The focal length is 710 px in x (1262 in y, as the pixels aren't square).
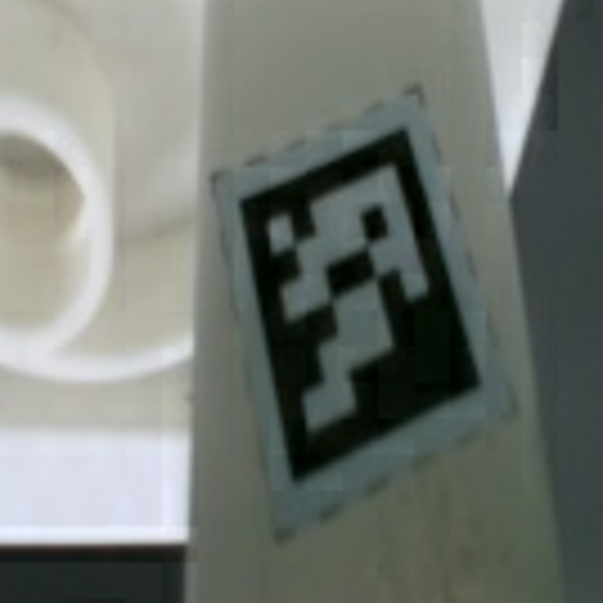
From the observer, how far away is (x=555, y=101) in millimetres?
176

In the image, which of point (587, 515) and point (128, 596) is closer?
point (128, 596)

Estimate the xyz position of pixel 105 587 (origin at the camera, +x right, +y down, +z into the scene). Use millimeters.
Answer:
(-59, 49, 216)

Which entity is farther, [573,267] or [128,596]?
[128,596]

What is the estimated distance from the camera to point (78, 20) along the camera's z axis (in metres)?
0.137

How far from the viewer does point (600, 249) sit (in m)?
0.198

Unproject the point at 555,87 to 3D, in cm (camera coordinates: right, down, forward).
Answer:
(6.3, -3.0, 17.4)

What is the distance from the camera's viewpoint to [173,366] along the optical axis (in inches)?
6.16

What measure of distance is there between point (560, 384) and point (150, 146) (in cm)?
13.4

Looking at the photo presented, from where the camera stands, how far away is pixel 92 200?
13.0 centimetres

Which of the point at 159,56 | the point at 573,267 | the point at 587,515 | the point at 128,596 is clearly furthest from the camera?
the point at 587,515

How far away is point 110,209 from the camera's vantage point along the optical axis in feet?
0.434

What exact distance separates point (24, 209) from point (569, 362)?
6.11 inches

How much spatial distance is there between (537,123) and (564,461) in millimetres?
83

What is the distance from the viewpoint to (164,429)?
5.96 inches

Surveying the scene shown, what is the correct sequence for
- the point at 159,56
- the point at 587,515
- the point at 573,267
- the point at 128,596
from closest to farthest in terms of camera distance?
1. the point at 159,56
2. the point at 573,267
3. the point at 128,596
4. the point at 587,515

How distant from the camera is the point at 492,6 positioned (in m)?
0.128

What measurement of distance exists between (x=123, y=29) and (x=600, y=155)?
122 mm

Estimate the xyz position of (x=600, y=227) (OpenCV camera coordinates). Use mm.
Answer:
(82, -12, 195)

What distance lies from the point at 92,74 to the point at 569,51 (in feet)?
0.363

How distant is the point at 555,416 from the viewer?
0.223 m

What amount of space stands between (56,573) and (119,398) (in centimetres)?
7.4
